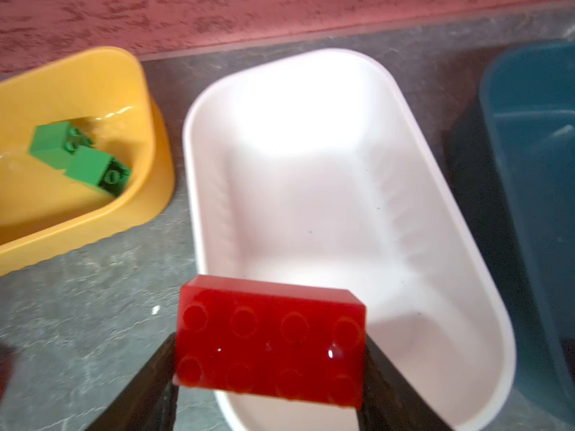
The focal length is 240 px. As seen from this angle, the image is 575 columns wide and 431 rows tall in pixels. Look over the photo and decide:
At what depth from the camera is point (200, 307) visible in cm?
7.7

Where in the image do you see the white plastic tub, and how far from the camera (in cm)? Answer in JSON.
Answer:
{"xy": [331, 168], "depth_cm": 23.6}

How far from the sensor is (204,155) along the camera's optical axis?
19.3 cm

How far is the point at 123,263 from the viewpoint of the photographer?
21.8cm

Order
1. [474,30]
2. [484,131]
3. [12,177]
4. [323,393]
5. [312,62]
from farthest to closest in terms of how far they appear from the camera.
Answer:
[474,30]
[12,177]
[312,62]
[484,131]
[323,393]

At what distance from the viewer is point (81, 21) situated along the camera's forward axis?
0.266 meters

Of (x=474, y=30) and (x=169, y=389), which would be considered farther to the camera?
(x=474, y=30)

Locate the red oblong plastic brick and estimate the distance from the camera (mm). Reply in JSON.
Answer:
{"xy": [271, 347], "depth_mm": 76}

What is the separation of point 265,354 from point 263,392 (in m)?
0.011

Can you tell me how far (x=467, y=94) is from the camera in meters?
0.260

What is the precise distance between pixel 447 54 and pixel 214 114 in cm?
25.6

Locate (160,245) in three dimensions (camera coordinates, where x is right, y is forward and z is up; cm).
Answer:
(-12.3, 22.2, -2.7)

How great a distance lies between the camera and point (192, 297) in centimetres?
7.7

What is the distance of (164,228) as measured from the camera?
22.6cm

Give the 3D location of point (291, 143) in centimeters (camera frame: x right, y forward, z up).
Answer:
(0.3, 24.2, 6.7)

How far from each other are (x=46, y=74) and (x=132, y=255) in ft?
0.599

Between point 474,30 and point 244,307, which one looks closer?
point 244,307

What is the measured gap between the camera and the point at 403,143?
18.5 centimetres

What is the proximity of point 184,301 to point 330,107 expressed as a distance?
0.212 metres
